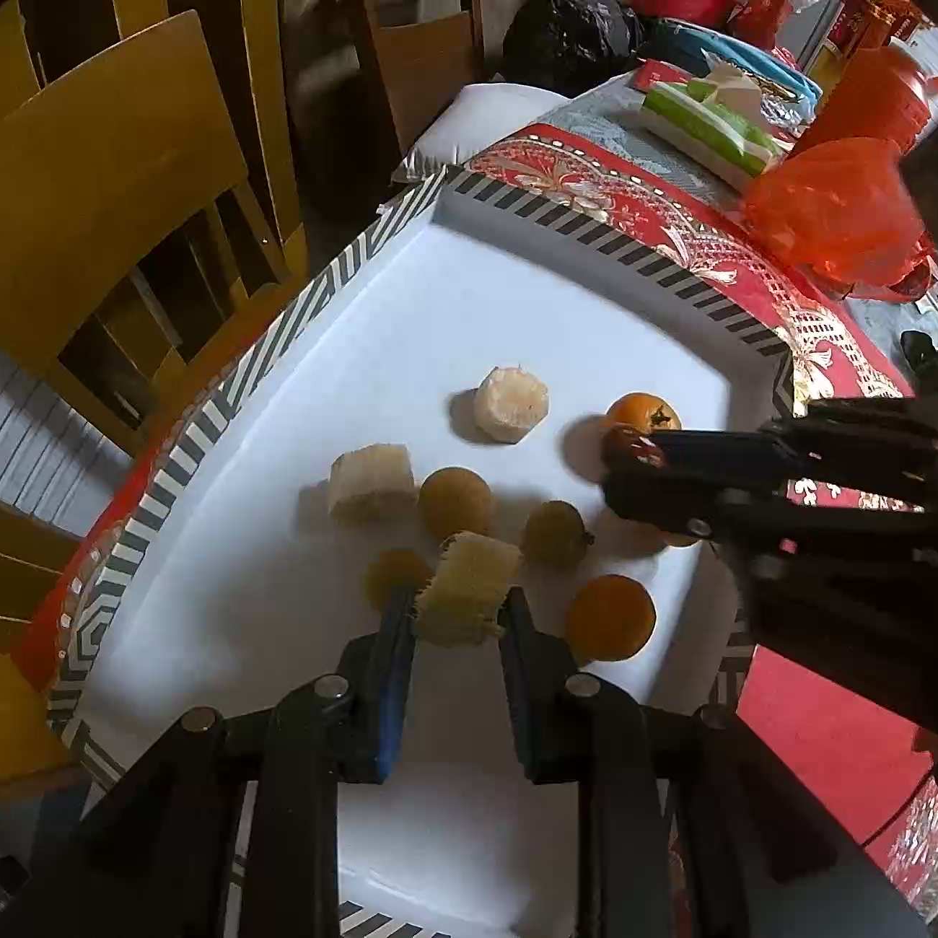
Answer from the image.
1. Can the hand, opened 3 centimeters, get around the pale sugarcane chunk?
yes
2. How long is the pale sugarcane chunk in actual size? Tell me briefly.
Estimated 3.0 centimeters.
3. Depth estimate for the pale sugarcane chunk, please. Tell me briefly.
It's roughly 10.4 centimeters from the lens.
